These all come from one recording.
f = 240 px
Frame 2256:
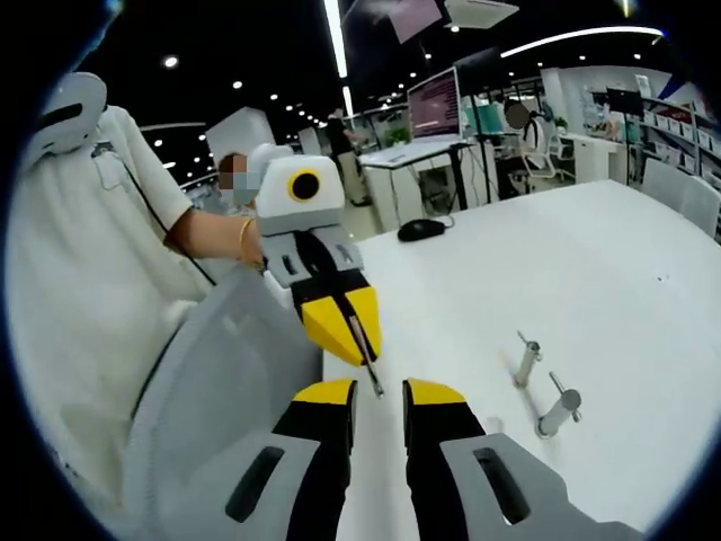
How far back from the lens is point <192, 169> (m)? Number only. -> 3.883
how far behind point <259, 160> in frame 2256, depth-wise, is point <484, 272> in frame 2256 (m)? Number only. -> 0.190
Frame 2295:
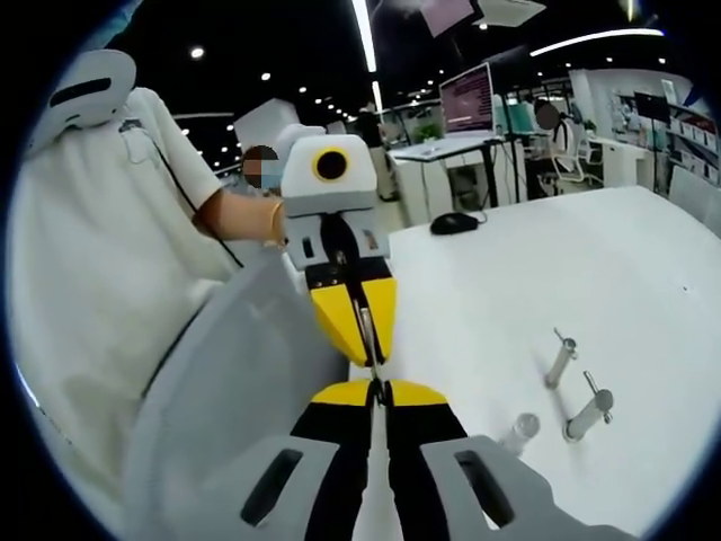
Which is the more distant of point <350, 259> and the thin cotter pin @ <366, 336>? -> point <350, 259>
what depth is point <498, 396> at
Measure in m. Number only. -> 0.190
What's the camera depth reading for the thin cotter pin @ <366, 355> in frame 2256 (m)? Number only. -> 0.133
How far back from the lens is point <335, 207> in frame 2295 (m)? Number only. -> 0.186
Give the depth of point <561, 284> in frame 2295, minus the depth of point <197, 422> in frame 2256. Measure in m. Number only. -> 0.119
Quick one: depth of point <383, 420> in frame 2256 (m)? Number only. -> 0.215
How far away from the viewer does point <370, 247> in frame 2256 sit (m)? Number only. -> 0.567
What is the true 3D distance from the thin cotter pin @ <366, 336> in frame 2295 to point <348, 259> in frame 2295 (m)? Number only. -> 0.067
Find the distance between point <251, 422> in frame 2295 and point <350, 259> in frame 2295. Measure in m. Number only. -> 0.190
